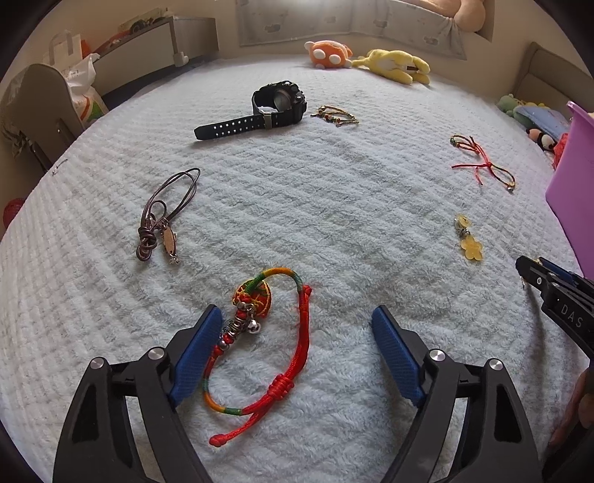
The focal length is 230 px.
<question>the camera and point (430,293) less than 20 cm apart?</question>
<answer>yep</answer>
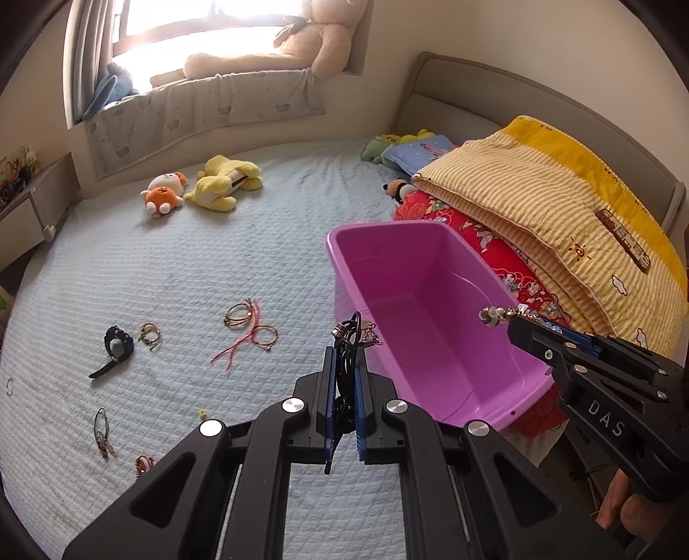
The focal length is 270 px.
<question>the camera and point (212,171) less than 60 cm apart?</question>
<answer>nope</answer>
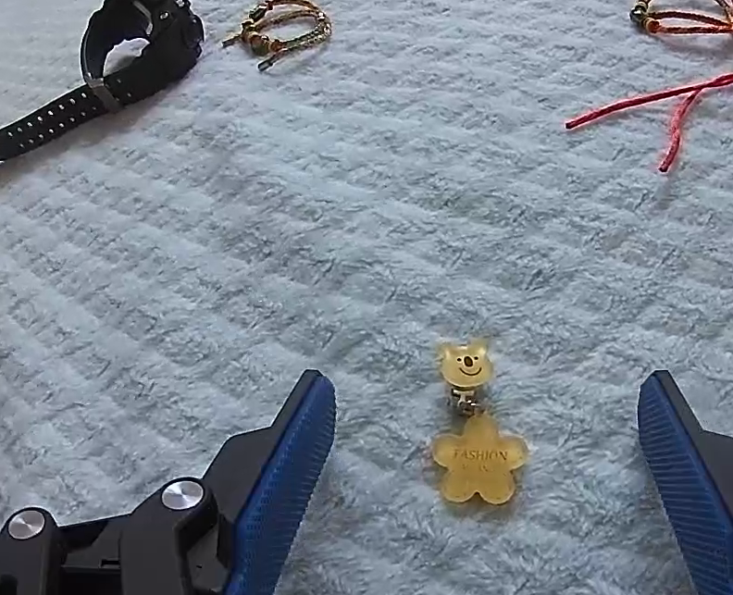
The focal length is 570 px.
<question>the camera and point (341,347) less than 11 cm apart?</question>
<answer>nope</answer>
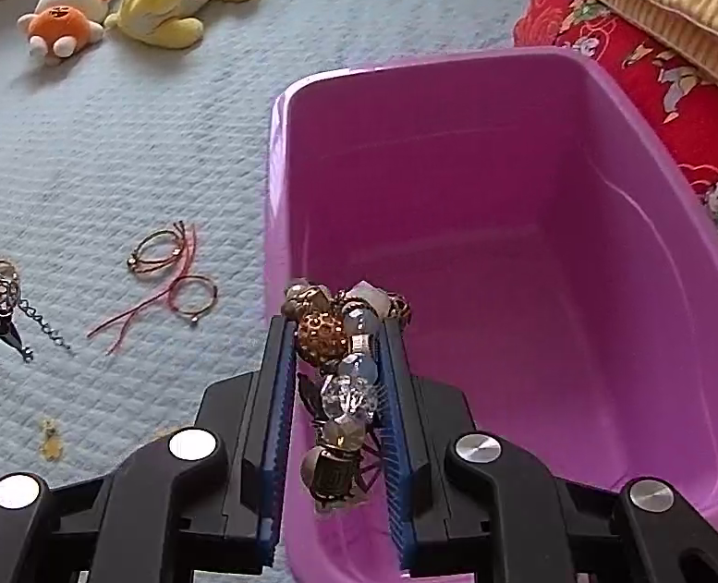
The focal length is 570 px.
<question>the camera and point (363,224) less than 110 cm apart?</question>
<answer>yep</answer>
